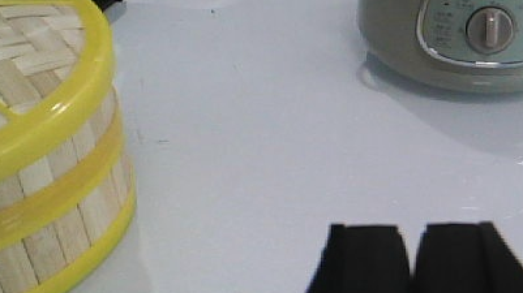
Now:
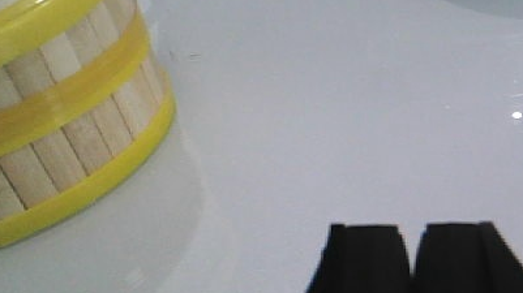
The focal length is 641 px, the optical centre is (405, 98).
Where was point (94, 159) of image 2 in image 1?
[49, 268]
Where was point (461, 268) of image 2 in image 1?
on the gripper
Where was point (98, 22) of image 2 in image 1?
[78, 135]
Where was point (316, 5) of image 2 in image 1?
[292, 99]
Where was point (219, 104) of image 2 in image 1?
[182, 206]
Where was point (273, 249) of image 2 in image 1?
out of view
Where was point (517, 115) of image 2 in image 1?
hidden
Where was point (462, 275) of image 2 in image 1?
on the gripper
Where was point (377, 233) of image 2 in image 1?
on the gripper
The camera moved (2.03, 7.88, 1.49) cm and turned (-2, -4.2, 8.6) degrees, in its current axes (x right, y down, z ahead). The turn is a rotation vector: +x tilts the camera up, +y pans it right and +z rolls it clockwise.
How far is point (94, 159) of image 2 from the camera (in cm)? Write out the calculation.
In image 1: (49, 268)
Lens distortion: small
With the camera's turn undone = (49, 268) rotated by (2, 4.2, -8.6) degrees = (137, 284)
Shift in y = 284 − 159 = 125 px
Pixels from centre = 284 − 98 = 186 px
Depth = (focal length × move down − pixels from centre × move ahead) ÷ shift = (641 × 7.88 − 186 × 1.49) ÷ 125 = (5051.08 − 277.14) ÷ 125 = 4773.94 ÷ 125 = 38.2 cm
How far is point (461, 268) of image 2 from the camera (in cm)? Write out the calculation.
In image 1: it moves with the camera, so can't triangulate
Estimated depth ≈ 9.9 cm
